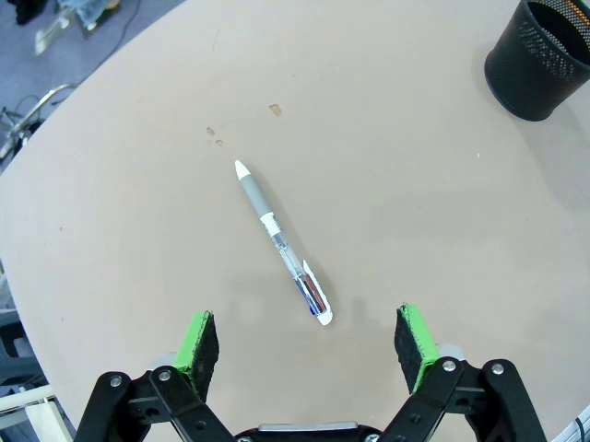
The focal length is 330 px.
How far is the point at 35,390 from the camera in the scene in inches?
24.24

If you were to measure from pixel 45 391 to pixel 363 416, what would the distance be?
0.881m

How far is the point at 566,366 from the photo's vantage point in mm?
202

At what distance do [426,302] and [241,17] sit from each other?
304 millimetres

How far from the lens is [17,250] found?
29.0 centimetres

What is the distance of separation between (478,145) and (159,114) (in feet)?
0.912

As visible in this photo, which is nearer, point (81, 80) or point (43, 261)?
point (43, 261)

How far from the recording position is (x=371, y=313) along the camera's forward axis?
234 mm

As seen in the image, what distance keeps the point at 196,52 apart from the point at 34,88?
1927mm

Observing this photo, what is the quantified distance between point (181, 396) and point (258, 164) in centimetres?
19.9

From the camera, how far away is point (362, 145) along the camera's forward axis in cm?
24.8

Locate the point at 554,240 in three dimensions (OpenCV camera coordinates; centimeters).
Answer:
(21.5, 1.2, 21.7)

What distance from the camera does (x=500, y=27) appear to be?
243 mm

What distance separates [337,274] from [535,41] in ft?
0.722

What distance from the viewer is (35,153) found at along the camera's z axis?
0.986 ft

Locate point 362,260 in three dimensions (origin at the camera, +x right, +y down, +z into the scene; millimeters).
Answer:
(49, 25, 239)

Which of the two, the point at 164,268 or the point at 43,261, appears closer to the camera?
the point at 164,268

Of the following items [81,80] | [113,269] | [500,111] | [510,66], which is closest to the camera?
[510,66]

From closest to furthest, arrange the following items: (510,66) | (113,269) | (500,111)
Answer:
1. (510,66)
2. (500,111)
3. (113,269)

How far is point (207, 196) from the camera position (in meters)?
0.261

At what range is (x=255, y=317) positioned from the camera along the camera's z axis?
245 mm

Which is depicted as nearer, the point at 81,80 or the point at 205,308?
the point at 205,308

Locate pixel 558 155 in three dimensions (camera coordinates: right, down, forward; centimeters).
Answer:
(23.1, -6.2, 22.3)
